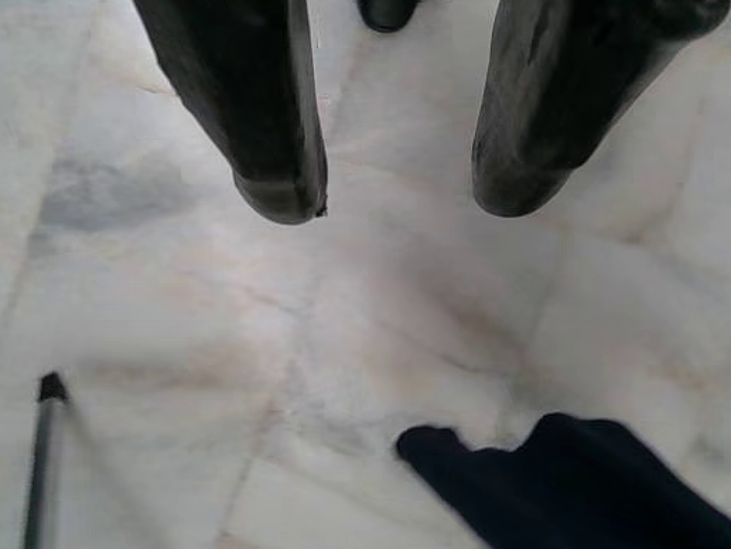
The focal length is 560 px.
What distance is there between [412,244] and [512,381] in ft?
0.722

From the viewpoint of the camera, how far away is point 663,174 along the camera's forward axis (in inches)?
26.64

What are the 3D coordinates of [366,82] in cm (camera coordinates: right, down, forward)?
(0.2, -21.0, 61.4)

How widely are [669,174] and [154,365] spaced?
0.656 metres

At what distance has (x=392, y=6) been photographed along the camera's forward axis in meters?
0.590

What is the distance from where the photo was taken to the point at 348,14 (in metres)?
0.600

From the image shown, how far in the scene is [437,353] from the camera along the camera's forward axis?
0.697m

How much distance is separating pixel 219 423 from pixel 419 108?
439 mm

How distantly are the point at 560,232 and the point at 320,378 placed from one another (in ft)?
1.111

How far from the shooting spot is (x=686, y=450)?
0.785 meters

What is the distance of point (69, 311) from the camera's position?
65.3 centimetres

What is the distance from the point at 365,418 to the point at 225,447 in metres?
0.174

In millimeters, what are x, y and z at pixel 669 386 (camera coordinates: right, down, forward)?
(406, 150, 757)

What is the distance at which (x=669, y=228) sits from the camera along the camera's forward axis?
69.6 cm

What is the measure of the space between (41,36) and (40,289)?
0.279 metres

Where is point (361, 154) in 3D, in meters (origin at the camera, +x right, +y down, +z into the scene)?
(-0.004, -0.135, 0.634)

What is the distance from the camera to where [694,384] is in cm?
76.3

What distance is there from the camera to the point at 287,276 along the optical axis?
0.665 metres
